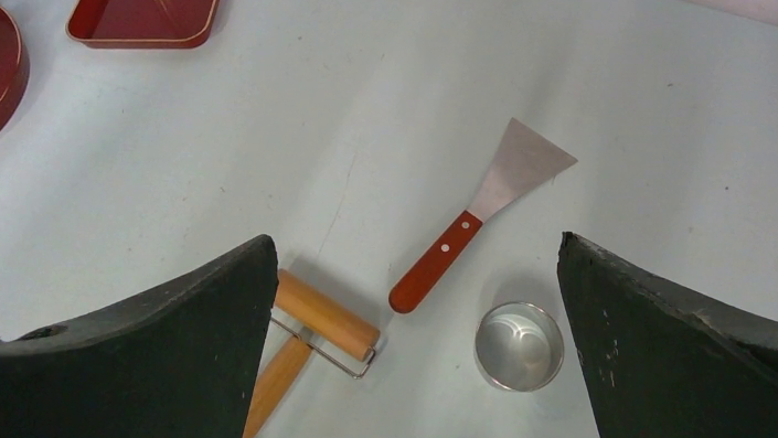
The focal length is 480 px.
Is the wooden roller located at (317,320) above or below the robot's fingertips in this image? The wooden roller located at (317,320) appears below the robot's fingertips in the image.
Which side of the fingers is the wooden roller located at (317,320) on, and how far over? 8.3 cm to the left.
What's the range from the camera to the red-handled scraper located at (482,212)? It's about 46.2 cm away.
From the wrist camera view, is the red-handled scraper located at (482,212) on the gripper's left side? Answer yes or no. no
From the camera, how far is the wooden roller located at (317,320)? 38.8 cm.
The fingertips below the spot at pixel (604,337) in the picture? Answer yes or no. No.
